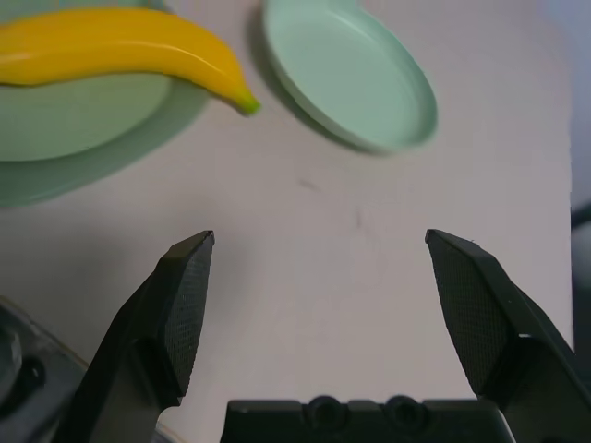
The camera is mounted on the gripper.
- How far from the camera would you say the point at x=78, y=416 is, in m?
- About 0.064 metres
- distance camera the point at x=350, y=157
Measure in m.
- About 0.312 metres
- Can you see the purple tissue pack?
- No
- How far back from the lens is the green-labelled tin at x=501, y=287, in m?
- No green-labelled tin visible
- Locate a mint green plate with one point.
- x=346, y=71
